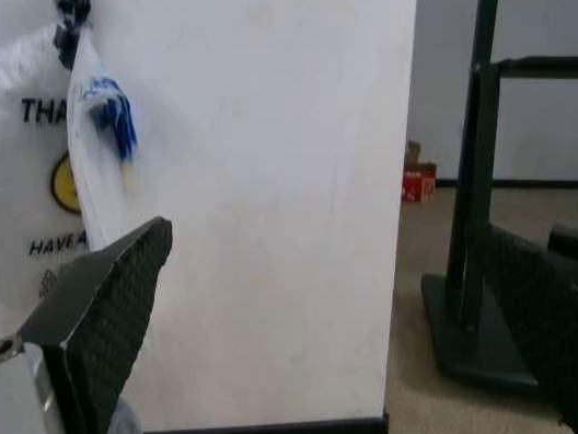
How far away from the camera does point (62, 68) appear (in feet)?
1.624

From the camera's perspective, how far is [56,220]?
0.522 m

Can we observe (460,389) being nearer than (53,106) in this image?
No

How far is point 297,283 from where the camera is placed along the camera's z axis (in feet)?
2.055

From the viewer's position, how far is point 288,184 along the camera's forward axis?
1.945 feet

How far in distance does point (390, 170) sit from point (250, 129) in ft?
0.795

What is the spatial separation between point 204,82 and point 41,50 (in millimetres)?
223

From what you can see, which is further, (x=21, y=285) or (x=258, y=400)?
(x=258, y=400)

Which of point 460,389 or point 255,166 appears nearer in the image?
point 255,166

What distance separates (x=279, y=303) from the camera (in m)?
0.629

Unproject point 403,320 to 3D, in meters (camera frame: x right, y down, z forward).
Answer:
(0.351, 0.239, 1.096)

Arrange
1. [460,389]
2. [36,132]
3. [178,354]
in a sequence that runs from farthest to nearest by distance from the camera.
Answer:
[460,389]
[178,354]
[36,132]

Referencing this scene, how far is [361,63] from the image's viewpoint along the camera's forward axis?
57.2cm

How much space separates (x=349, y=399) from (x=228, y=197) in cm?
37.3

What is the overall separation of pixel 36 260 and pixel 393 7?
2.024 feet

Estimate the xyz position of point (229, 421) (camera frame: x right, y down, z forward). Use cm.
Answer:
(-11.2, 28.8, 66.0)

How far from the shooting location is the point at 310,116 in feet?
1.894

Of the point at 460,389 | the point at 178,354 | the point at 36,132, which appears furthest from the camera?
the point at 460,389

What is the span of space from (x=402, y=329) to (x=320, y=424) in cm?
46.8

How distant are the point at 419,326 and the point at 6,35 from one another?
1078 mm

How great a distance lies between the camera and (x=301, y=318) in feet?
2.097

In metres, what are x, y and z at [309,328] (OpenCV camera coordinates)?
(0.036, 0.151, 0.645)

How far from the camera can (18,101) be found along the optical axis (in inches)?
18.58
